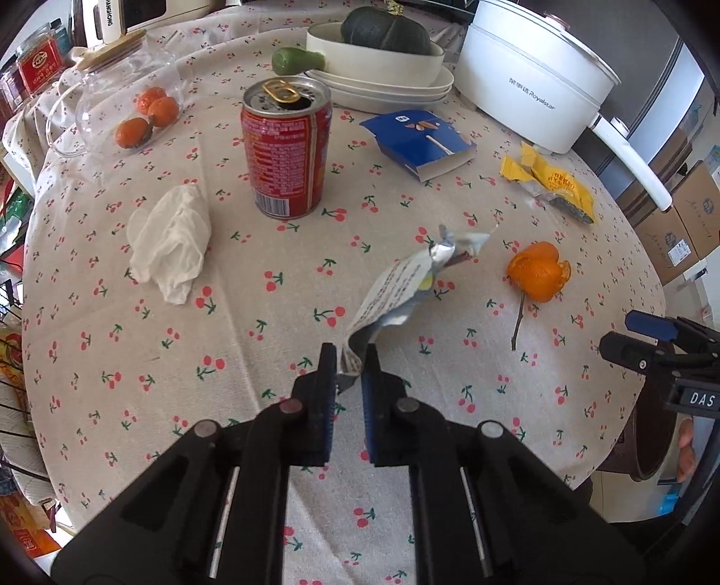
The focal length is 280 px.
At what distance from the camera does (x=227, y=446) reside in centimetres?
6.6

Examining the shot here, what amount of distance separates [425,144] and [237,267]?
0.562 feet

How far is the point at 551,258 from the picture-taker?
6.14 inches

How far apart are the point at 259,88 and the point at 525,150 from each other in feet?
0.899

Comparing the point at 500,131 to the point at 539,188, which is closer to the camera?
the point at 539,188

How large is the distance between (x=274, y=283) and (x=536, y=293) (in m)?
0.170

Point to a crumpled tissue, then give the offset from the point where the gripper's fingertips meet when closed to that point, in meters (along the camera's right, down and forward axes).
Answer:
(173,241), offset (-0.103, -0.060, 0.009)

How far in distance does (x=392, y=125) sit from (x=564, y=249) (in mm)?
196

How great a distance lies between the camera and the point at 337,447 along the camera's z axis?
13.0 cm

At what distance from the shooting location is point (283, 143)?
0.125 meters

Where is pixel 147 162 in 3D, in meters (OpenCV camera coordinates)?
(-0.197, -0.119, 0.200)

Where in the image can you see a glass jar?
[131,99]

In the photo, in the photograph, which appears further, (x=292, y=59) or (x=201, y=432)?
(x=292, y=59)

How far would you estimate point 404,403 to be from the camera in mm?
78

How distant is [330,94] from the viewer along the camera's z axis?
0.410 ft

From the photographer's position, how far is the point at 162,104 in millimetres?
206

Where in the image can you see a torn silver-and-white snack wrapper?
[405,279]

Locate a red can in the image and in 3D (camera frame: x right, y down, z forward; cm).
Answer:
(286, 153), at (-3.2, -6.8, 13.2)

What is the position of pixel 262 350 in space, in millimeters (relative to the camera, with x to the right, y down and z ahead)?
(-48, 38, 148)

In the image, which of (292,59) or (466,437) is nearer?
(466,437)

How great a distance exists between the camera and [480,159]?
24.2cm
